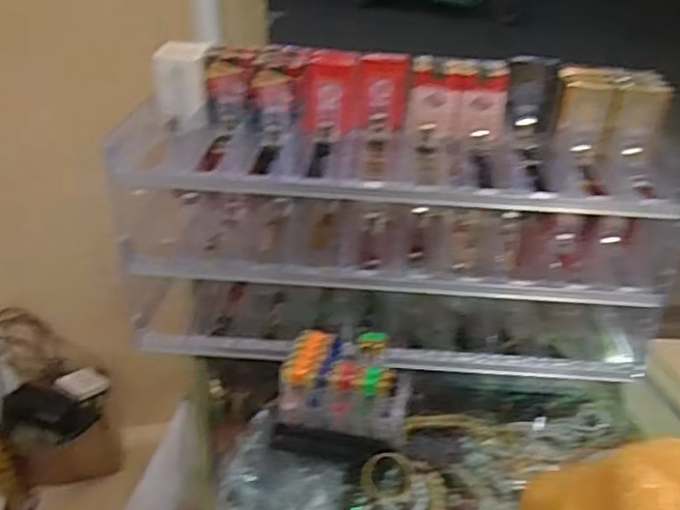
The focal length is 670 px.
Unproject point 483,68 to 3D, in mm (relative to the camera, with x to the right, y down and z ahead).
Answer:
(176, -228, 806)

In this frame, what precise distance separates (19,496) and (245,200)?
1.25m

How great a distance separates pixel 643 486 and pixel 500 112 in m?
0.47

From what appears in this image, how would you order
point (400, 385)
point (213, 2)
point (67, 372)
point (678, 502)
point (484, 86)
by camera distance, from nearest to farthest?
point (678, 502)
point (400, 385)
point (484, 86)
point (213, 2)
point (67, 372)

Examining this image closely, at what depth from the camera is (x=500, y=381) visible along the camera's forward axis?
0.89 m

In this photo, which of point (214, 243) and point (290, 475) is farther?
point (214, 243)

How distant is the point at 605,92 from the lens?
76.0 cm

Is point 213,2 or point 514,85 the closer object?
point 514,85

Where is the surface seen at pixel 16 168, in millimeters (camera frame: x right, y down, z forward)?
(-727, -197, 1572)

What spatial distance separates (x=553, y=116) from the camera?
2.667 ft

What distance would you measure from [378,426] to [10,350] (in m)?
1.31

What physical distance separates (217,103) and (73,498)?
52.24 inches

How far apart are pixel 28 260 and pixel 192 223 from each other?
976 millimetres

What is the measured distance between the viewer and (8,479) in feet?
5.58

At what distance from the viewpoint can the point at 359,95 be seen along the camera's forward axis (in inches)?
32.50

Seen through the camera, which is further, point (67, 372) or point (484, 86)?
point (67, 372)

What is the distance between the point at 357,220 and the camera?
2.990 ft

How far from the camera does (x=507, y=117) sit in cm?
82.6

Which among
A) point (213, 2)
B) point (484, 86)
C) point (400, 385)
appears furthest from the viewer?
point (213, 2)

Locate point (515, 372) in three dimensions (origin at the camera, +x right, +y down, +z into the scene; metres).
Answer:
(0.224, 0.150, 0.844)

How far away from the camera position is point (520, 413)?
94.7 cm

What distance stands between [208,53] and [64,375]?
48.33 inches

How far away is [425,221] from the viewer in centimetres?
89.0
